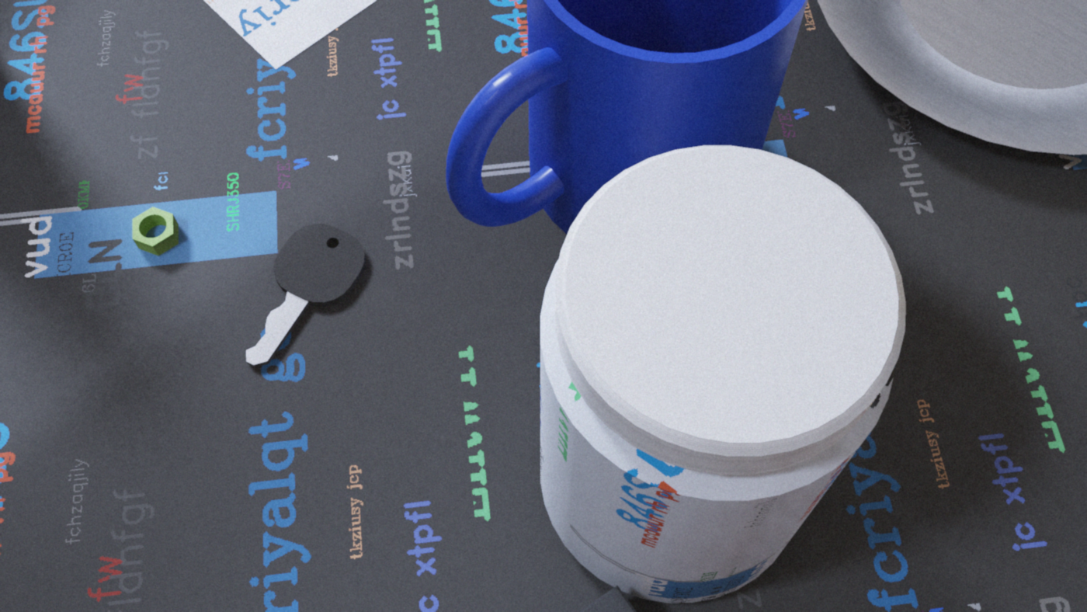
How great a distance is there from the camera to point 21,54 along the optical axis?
40.3cm

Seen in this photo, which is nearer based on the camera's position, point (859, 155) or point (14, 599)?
point (14, 599)

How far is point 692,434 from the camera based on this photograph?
212mm

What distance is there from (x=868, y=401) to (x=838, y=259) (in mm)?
30

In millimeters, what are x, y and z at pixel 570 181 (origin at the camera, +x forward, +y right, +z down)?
(342, 8, -37)

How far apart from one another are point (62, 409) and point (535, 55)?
179 mm

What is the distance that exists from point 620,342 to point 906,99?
20.3 cm

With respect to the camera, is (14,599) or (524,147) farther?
(524,147)

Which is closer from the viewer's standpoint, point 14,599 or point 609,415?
point 609,415

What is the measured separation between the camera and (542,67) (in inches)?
11.54

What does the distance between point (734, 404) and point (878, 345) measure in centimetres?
3.1

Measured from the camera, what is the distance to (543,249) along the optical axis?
1.207ft

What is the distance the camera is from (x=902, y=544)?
1.066ft

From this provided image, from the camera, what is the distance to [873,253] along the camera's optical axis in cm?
22.9

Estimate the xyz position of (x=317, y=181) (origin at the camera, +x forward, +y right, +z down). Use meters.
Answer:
(0.379, -0.075, -0.042)

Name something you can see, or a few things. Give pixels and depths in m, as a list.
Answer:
- mug (622,95): 0.293 m
- nut (151,222): 0.369 m

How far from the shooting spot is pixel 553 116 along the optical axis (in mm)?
322

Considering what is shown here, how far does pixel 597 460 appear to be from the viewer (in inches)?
9.29
